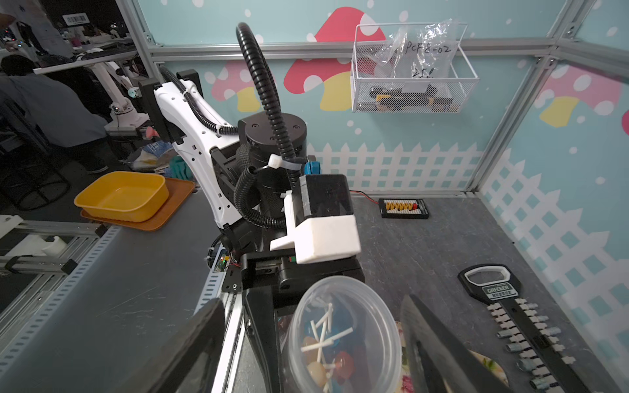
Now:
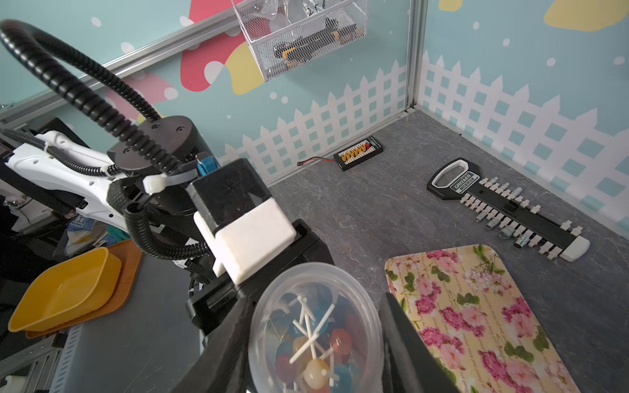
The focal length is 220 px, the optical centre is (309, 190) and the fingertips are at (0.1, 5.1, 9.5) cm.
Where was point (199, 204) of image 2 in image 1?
[304, 192]
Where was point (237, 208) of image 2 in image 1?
[327, 209]
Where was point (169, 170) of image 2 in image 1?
[286, 156]
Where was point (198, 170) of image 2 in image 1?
[304, 166]
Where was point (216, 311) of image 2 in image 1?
[257, 275]
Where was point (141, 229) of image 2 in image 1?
[245, 186]
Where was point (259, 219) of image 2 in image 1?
[338, 226]
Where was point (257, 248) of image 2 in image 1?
[330, 245]
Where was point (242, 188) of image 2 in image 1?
[337, 197]
